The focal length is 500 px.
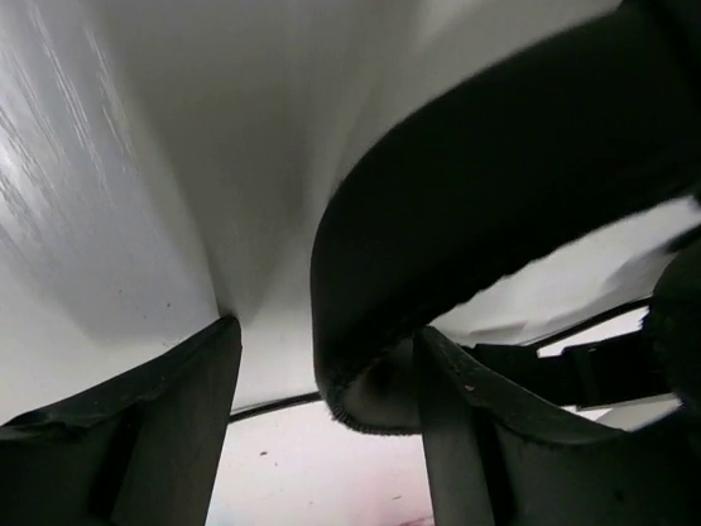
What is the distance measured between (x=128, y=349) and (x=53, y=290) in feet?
0.117

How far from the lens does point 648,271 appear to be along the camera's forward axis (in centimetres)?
18.0

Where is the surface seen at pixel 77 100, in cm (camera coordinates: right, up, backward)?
(-4.3, 2.6, -7.8)

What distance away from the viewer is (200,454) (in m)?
0.112

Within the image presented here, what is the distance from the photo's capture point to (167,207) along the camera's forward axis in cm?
10.2

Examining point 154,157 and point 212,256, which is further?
point 212,256

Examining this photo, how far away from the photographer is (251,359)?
0.168 meters

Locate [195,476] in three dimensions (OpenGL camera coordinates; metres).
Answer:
(-0.034, -0.047, -0.108)

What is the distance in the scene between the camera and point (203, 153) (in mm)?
92

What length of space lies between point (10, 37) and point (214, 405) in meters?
0.087

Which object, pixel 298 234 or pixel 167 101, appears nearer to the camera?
pixel 167 101

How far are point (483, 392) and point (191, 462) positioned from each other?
6.3 centimetres

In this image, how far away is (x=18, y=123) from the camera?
7.9 cm

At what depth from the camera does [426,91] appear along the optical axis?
0.302 ft

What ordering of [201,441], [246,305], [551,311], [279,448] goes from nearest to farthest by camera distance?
1. [201,441]
2. [246,305]
3. [551,311]
4. [279,448]

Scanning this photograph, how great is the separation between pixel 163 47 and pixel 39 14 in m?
0.016

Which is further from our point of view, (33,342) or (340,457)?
(340,457)

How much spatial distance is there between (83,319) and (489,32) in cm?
11.6

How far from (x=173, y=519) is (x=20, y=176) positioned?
70mm

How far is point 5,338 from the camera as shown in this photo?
126 mm

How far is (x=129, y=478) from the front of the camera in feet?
0.245

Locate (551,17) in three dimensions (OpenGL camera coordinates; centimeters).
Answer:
(3.4, 4.2, -8.5)

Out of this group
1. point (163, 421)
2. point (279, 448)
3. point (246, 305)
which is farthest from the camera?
point (279, 448)
